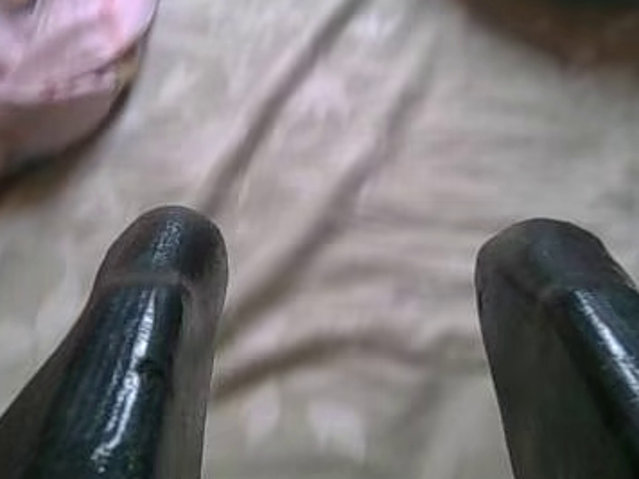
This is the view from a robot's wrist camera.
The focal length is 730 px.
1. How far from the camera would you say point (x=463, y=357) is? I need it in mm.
It's roughly 429 mm from the lens.
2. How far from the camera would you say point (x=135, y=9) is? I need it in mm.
It's roughly 573 mm from the lens.
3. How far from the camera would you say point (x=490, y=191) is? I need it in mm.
It's roughly 525 mm from the lens.
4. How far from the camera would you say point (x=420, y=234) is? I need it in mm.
It's roughly 492 mm from the lens.
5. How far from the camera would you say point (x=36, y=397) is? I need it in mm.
It's roughly 64 mm from the lens.
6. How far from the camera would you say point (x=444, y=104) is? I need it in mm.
It's roughly 587 mm from the lens.
